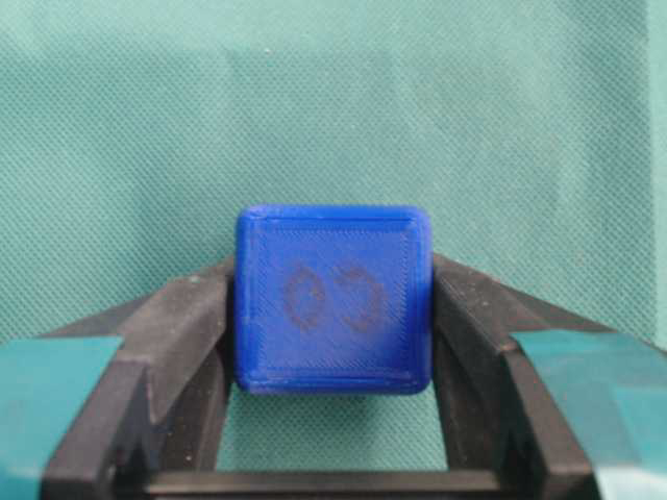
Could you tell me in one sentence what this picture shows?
A blue block with two darker ring-shaped marks sits between black and teal gripper fingers, above a green textured fabric surface.
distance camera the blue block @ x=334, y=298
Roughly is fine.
133 millimetres
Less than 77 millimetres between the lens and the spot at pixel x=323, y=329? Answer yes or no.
no
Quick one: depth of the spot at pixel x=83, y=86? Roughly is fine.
174 millimetres
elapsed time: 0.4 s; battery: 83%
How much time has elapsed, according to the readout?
0.4 s
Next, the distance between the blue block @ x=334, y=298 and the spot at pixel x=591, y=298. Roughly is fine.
78 millimetres
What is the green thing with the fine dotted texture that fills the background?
It looks like a piece of woven or non-woven fabric.
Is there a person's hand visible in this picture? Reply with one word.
No
